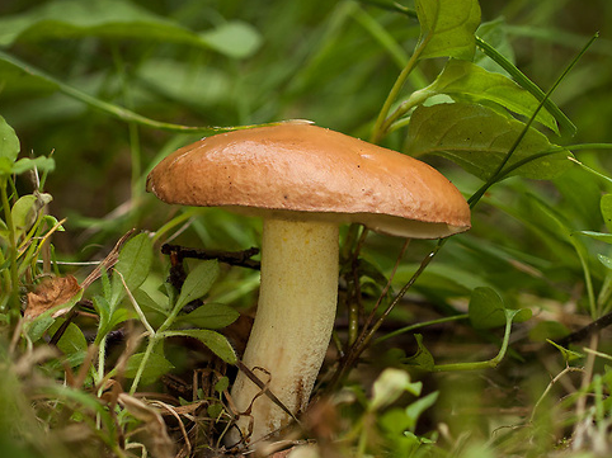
Q: the mushroom stem near (290, 322) vs the thin stem near (12, 246), which is further away
Format: JSON
A: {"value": "mushroom stem"}
Q: What's the camera's distance to the broad green leaf near (483, 142)? Give it in cm. Format: JSON
A: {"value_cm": 20.8}
Q: Length of the straight line joining the thin stem near (12, 246) and the mushroom stem near (290, 322)? Give it in cm. Format: JSON
A: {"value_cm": 7.2}
Q: The spot at pixel (310, 330) nearer to the lens than the spot at pixel (255, 160)? Format: JSON
A: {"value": false}
Q: Could you figure out which of the spot at pixel (9, 294) and the spot at pixel (314, 263) is farther away? Format: JSON
A: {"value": "spot at pixel (314, 263)"}
Q: How far does the camera sit from the green plant stalk near (523, 133)? Give it in cm. Format: JSON
A: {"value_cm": 19.6}
